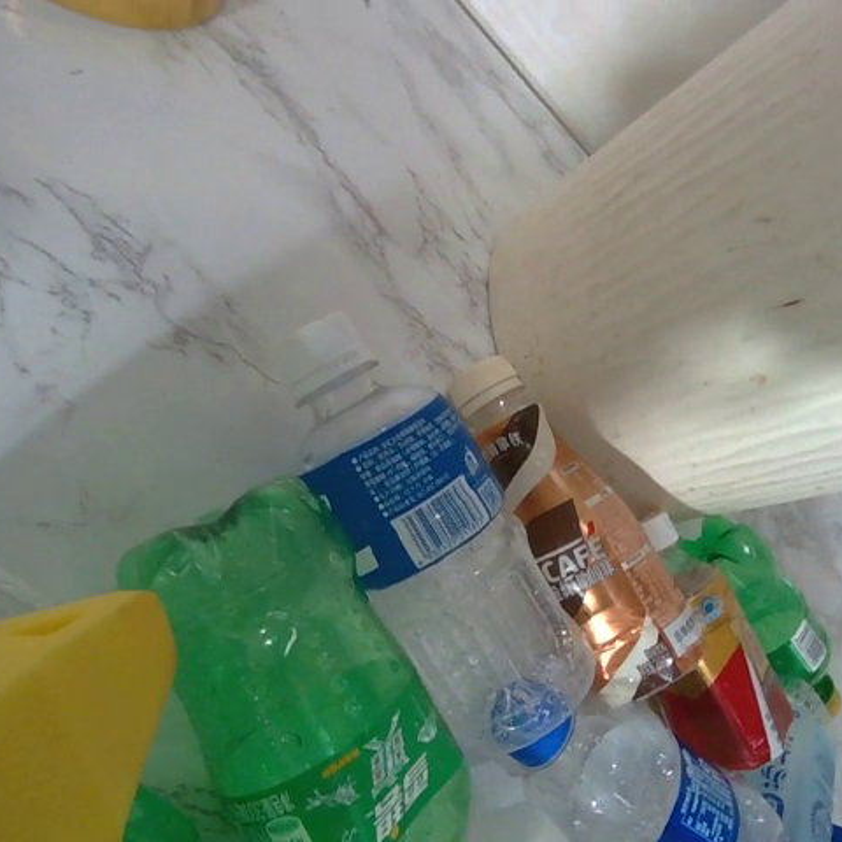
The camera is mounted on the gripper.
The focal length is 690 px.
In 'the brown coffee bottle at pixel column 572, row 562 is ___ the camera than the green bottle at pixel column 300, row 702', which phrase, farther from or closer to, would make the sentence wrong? closer to
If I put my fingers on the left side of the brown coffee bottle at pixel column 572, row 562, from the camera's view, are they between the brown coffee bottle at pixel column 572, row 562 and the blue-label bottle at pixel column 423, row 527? yes
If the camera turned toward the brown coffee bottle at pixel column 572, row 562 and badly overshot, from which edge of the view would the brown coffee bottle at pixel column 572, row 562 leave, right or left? left
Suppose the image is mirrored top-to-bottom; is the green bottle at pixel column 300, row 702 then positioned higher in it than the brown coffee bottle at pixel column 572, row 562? yes
